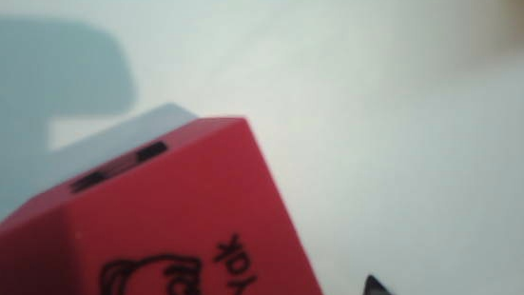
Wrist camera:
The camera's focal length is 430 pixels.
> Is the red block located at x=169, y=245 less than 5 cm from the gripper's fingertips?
yes
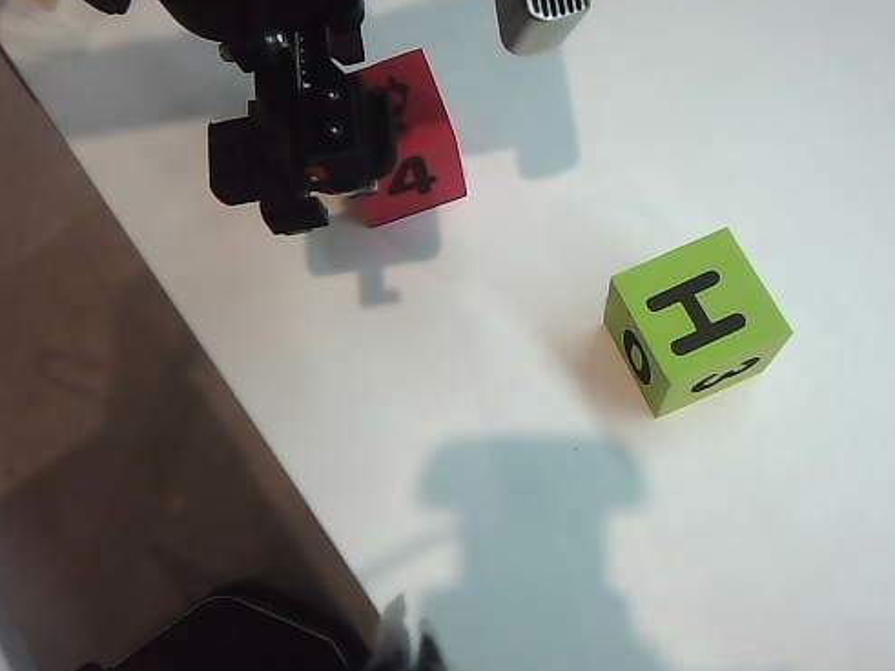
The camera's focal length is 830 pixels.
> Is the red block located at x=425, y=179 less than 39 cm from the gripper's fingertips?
yes
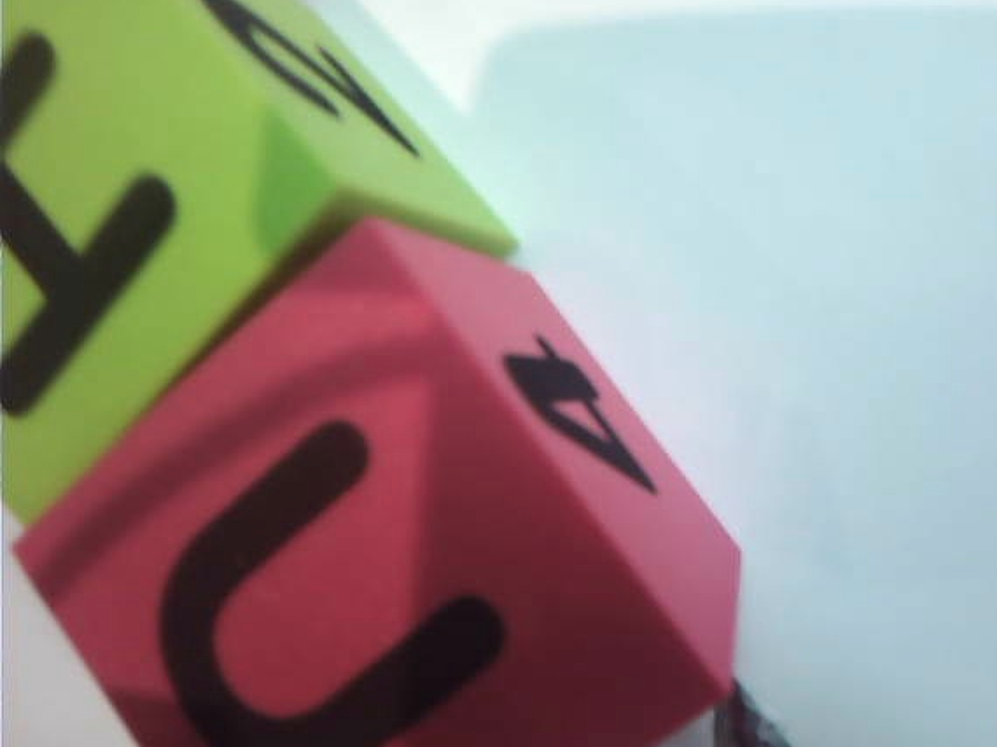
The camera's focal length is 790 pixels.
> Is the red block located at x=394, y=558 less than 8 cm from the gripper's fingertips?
yes
